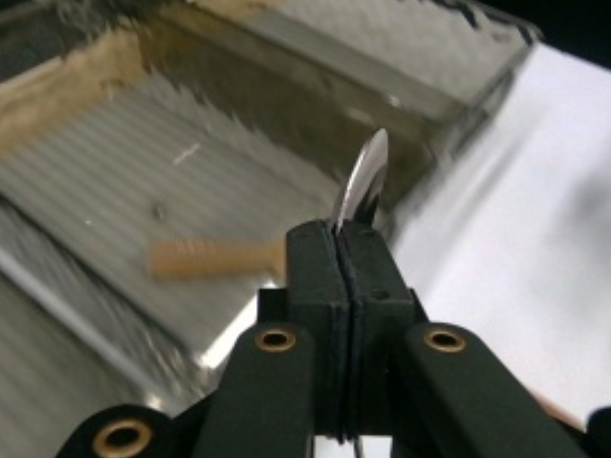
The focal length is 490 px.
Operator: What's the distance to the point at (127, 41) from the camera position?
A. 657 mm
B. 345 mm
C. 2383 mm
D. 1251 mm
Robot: B.
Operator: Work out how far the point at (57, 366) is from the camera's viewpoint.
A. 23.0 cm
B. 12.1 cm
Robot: A.
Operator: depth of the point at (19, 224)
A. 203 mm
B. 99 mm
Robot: A.
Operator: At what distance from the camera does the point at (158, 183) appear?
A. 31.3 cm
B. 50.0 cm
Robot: A.
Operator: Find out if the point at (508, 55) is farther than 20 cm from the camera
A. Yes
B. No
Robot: A.
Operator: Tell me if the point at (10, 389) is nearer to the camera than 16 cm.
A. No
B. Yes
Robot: A.
